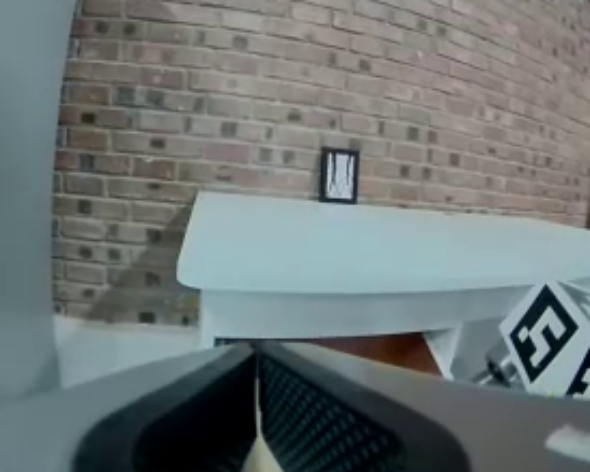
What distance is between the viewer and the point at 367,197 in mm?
945

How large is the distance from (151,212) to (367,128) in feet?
2.10

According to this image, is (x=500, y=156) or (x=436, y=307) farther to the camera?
(x=500, y=156)

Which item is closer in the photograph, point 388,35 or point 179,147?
point 179,147

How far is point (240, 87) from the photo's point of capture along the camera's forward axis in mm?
767

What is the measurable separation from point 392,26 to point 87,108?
0.90 metres

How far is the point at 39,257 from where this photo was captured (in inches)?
23.43

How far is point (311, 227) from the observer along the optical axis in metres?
0.53

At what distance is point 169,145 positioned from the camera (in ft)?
2.46

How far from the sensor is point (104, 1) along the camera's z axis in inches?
23.74

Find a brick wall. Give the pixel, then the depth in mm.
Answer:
[285, 9], 747 mm

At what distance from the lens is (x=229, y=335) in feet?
1.07

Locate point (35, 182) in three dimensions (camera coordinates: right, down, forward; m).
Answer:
(-0.532, -0.098, 0.535)

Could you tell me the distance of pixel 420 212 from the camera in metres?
0.94

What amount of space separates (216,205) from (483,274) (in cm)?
46.2

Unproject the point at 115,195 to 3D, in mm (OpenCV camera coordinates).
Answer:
(-455, -96, 740)

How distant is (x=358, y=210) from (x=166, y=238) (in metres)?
0.50

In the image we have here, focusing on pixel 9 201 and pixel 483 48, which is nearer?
pixel 9 201
